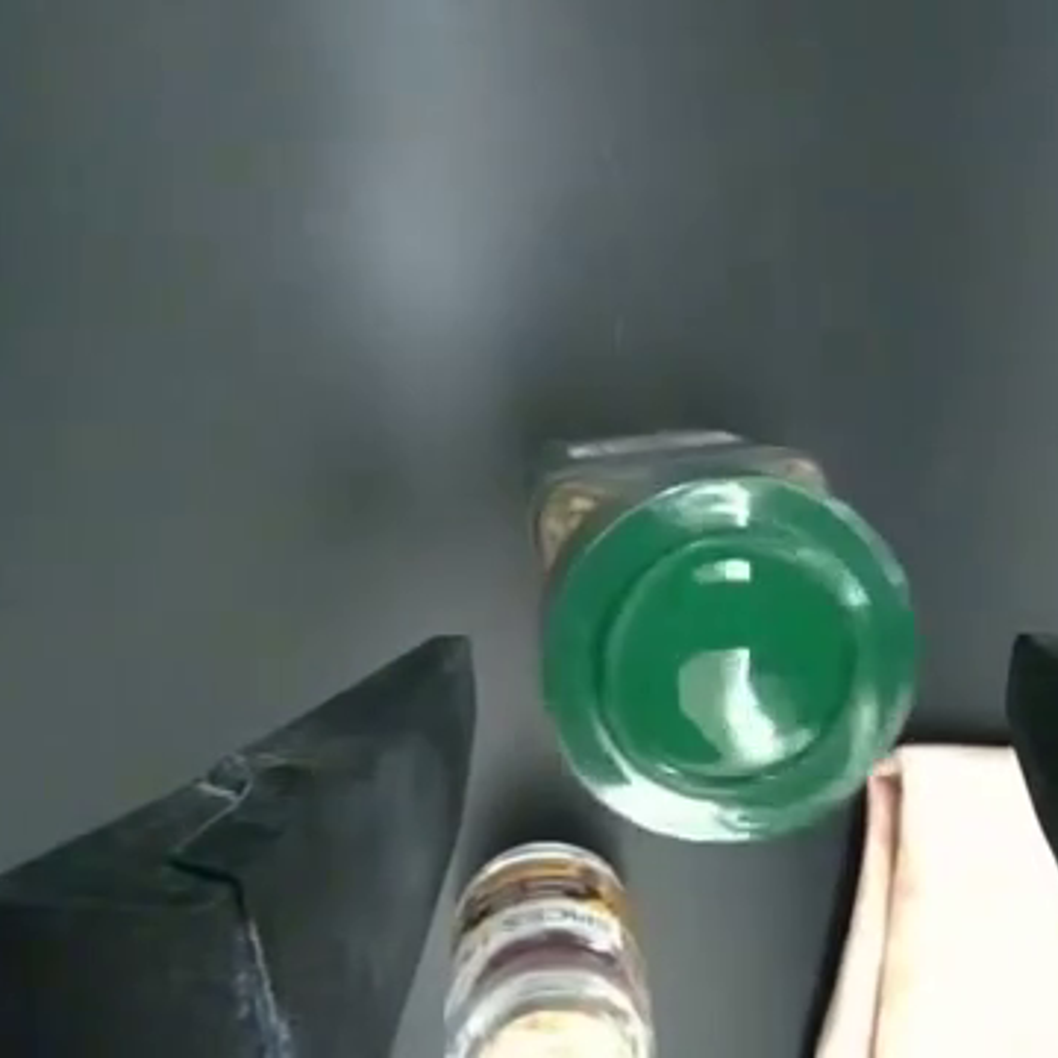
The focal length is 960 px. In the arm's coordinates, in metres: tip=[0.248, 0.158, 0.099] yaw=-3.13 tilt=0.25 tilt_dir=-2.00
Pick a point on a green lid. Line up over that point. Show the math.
Green lid: pixel (724, 650)
Where the gripper would land: (758, 677)
Offset right in the picture ≈ -0.004 m
Offset up in the picture ≈ 0.003 m
Picture right, in the arm's axes = (cos(yaw), sin(yaw)) = (cos(-3.13), sin(-3.13)) = (-1.000, -0.012)
Picture up, in the arm's axes = (-sin(yaw), cos(yaw)) = (0.012, -1.000)
Move = offset right × picture right + offset up × picture up = -0.004 × (-1.000, -0.012) + 0.003 × (0.012, -1.000) = (0.004, -0.003) m
Goal = tip + move = (0.248, 0.158) + (0.004, -0.003) = (0.252, 0.155) m
Distance to move = √(0.004² + (-0.003)²) = 0.005 m
Lined up before moving (within 0.02 m)? 0.005 < 0.02, so yes
